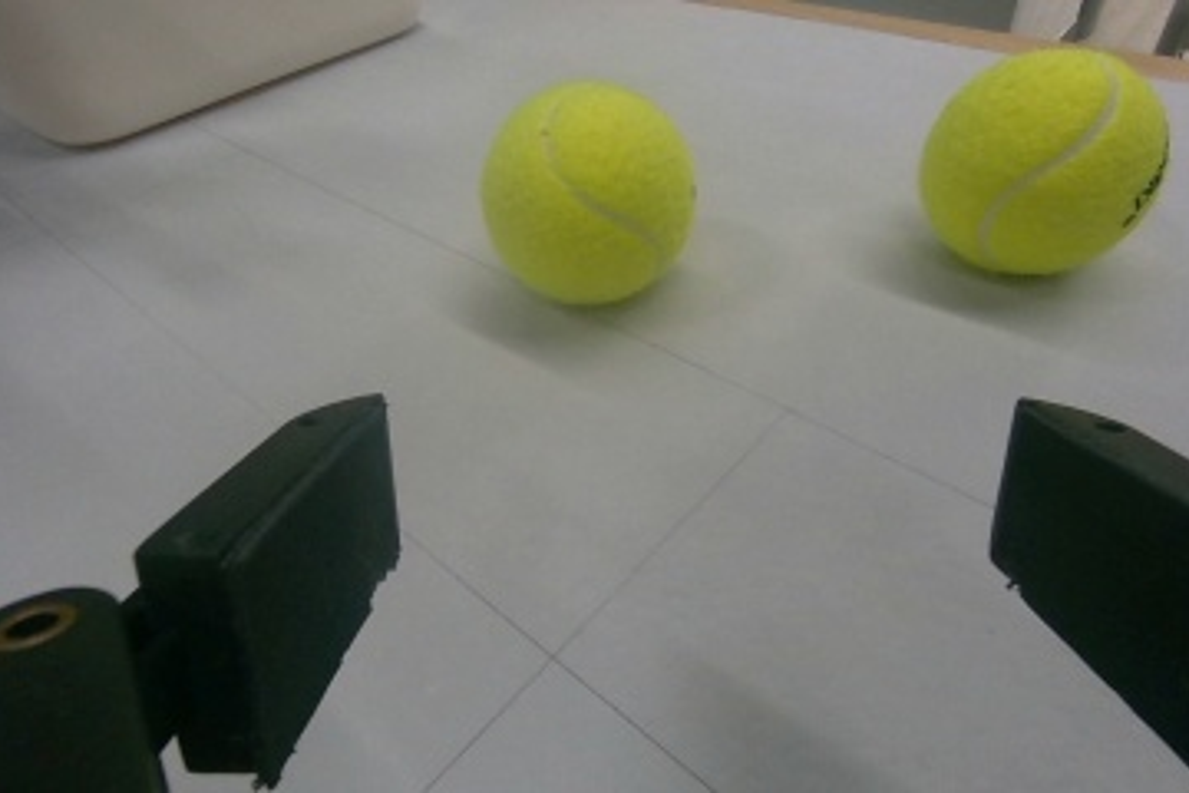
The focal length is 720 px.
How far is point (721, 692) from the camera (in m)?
0.14
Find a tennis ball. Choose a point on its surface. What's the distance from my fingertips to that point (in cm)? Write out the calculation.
Where the fingertips would meet: pixel (683, 437), depth ≈ 11.2 cm
Tennis ball: pixel (1048, 147), depth ≈ 19.4 cm
Ahead = object depth - fingertip depth = 19.4 - 11.2 = 8.2 cm
Right of the fingertips ≈ 10.6 cm
Down from the fingertips ≈ -7.4 cm
Total distance = sqrt(ahead^2 + right^2 + down^2) = sqrt(8.2^2 + 10.6^2 + (-7.4)^2) = 15.3 cm
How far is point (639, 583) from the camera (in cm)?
16.2
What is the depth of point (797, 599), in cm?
15.6
